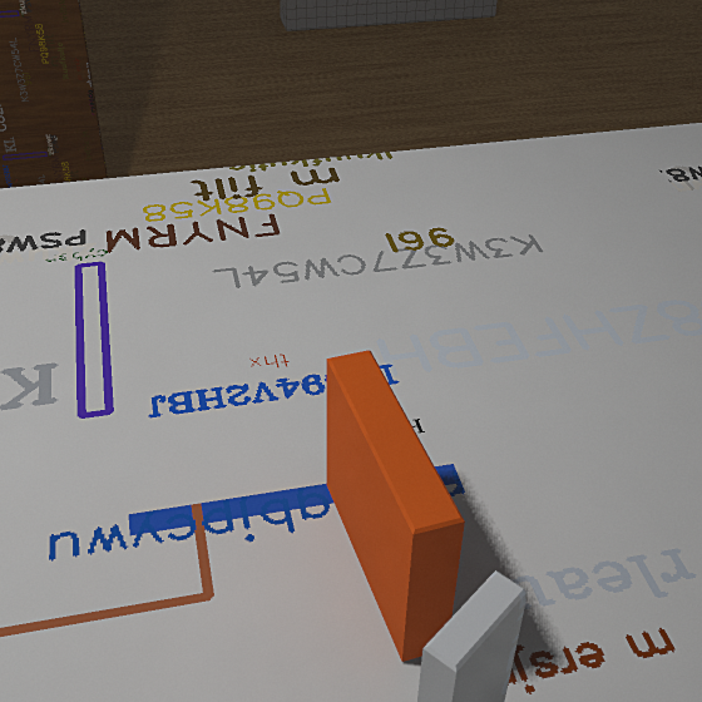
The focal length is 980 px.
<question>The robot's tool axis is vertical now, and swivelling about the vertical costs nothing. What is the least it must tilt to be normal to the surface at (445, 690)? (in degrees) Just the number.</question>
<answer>90</answer>
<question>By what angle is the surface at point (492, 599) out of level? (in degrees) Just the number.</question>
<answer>0</answer>
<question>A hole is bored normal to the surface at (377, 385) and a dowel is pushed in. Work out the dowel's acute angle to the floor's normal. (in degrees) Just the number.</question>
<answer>1</answer>
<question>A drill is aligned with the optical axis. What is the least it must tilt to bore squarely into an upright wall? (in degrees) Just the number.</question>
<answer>39</answer>
